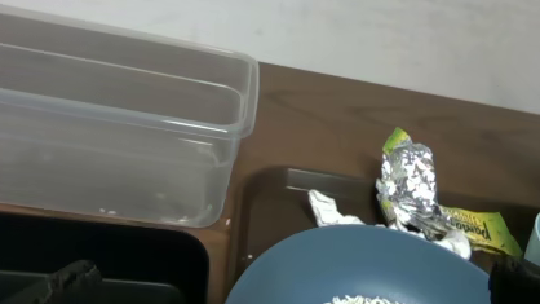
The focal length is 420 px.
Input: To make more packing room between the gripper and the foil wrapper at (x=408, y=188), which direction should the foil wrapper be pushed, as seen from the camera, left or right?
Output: right
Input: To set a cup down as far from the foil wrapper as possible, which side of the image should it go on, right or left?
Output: left
